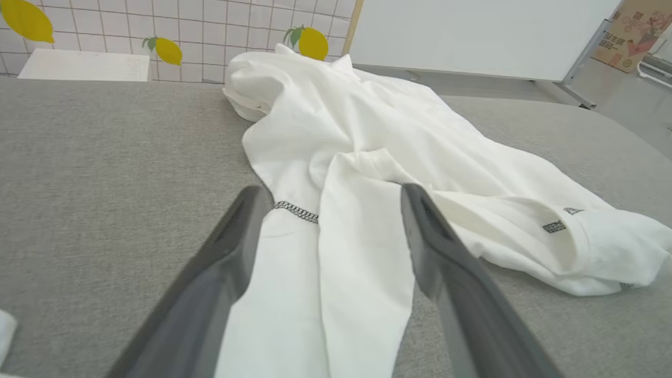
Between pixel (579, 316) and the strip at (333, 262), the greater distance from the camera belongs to pixel (579, 316).
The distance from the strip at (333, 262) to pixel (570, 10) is 1524 millimetres.
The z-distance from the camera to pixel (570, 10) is 1245 millimetres.
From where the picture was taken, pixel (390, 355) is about 180 millimetres away.
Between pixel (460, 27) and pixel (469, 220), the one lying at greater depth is pixel (460, 27).
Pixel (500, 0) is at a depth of 1112 millimetres.
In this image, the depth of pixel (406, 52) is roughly 1149 millimetres.
